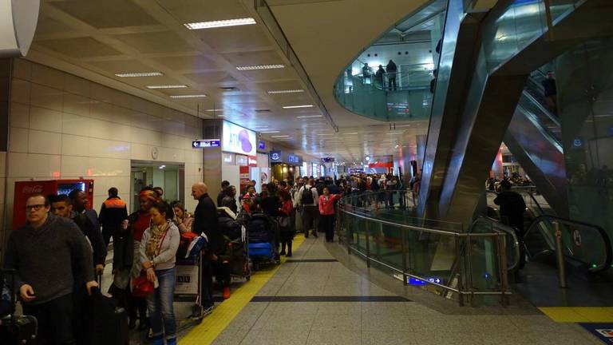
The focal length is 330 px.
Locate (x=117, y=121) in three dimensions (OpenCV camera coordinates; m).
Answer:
(-5.04, -1.35, 8.81)

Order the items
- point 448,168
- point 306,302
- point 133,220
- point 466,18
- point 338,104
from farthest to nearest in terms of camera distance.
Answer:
point 338,104 → point 448,168 → point 466,18 → point 306,302 → point 133,220

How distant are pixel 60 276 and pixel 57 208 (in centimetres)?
143

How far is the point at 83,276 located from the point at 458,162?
7.28 meters

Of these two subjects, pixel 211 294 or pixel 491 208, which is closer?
pixel 211 294

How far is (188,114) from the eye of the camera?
12.2 metres

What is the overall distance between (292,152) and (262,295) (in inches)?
885

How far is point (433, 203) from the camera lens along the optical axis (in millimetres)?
9625

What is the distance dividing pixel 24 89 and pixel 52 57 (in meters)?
0.80

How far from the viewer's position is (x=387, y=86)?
1435 centimetres

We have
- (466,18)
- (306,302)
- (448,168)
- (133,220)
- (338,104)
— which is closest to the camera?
(133,220)

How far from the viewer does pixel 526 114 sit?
8445 mm

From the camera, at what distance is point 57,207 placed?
12.4 ft

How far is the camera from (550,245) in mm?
7047

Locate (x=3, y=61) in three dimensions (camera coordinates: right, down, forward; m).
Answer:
(-5.55, -2.04, 6.04)

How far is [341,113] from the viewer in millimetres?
12594

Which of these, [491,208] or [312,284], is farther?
[491,208]

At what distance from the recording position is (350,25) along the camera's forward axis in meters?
5.57

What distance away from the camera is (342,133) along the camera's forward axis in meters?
18.0

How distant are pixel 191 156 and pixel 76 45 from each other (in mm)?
6741

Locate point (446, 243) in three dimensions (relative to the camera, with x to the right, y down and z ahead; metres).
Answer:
(2.06, 1.04, 4.84)

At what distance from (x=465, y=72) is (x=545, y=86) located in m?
3.17

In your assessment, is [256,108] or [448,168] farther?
[256,108]
